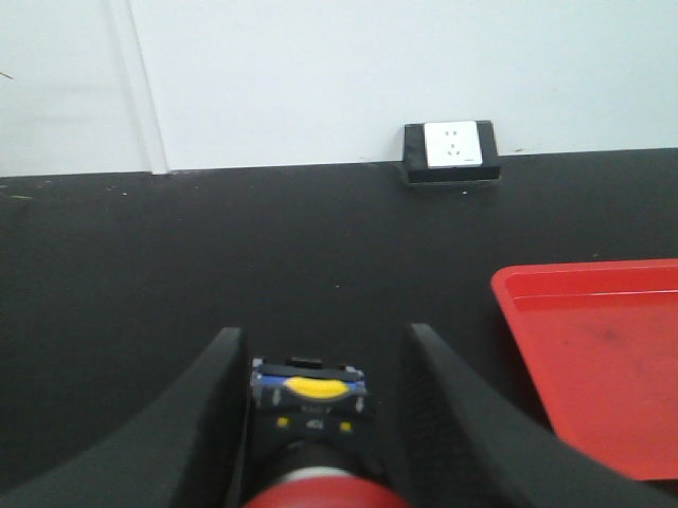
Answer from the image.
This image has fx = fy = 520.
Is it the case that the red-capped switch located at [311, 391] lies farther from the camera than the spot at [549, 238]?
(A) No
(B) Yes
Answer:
(A)
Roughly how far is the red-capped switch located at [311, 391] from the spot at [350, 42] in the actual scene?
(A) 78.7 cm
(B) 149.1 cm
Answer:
(A)
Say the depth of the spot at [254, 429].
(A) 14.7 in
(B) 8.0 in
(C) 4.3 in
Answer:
(C)
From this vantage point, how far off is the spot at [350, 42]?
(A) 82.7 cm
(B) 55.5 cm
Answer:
(A)
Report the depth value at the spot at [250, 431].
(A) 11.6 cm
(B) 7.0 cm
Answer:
(A)
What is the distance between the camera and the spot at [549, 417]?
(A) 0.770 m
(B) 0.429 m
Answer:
(B)
